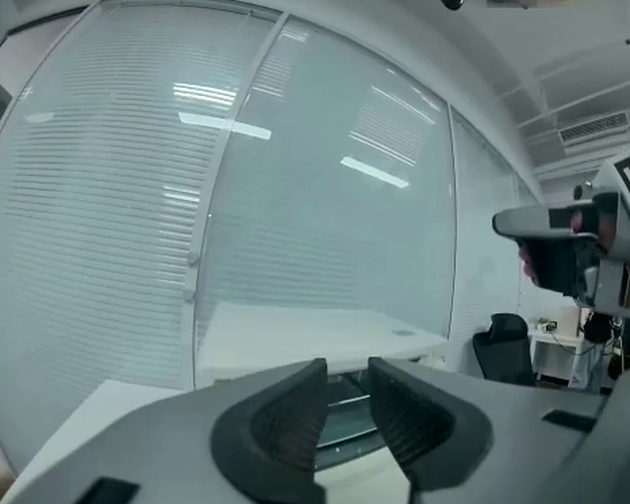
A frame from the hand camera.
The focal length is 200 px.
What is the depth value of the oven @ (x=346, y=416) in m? ~0.343 m
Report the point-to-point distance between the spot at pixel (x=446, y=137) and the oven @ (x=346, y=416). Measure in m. ~1.365 m
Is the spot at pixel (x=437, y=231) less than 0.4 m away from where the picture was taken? no
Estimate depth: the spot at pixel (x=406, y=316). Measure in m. ~0.741 m
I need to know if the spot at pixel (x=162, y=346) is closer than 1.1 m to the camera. yes
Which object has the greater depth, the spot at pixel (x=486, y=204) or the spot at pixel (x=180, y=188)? the spot at pixel (x=486, y=204)
